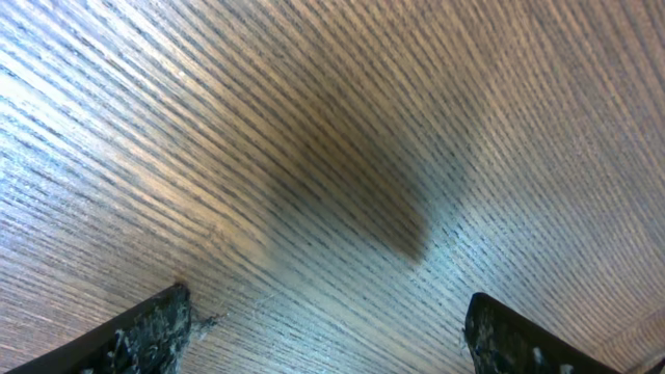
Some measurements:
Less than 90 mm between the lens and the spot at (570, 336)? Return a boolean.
false

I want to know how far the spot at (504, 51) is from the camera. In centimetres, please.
8.3 cm

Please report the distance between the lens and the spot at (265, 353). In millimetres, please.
114 mm

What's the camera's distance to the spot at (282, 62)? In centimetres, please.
7.5 cm

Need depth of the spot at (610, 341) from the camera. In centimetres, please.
14.9 cm

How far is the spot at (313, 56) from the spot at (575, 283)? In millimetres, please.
128 mm

